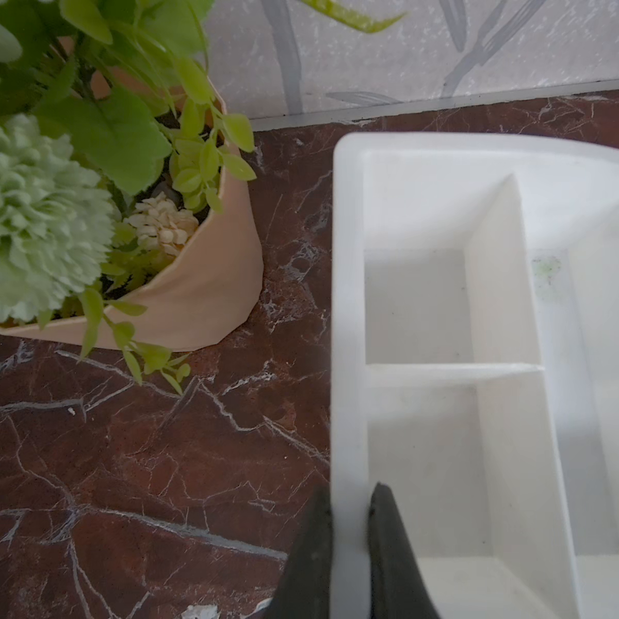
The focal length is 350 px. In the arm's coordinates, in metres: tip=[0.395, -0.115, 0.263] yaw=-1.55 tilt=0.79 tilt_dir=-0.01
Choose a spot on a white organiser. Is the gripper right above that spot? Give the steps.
White organiser: at (344, 321)
Where the gripper would land: (353, 503)
Gap right in the picture: about -0.002 m
Gap up in the picture: about 0.047 m
Picture right, in the arm's axes = (cos(yaw), sin(yaw)) = (cos(-1.55), sin(-1.55)) = (0.021, -1.000)
Picture up, in the arm's axes = (-sin(yaw), cos(yaw)) = (1.000, 0.021)
Move = gap right * picture right + gap up * picture up = -0.002 * (0.021, -1.000) + 0.047 * (1.000, 0.021) = (0.047, 0.003) m
Goal = tip + move = (0.395, -0.115) + (0.047, 0.003) = (0.442, -0.112) m
Distance to move = sqrt(0.047^2 + 0.003^2) = 0.047 m
Lined up (within 0.02 m)? 0.047 >= 0.02, so no
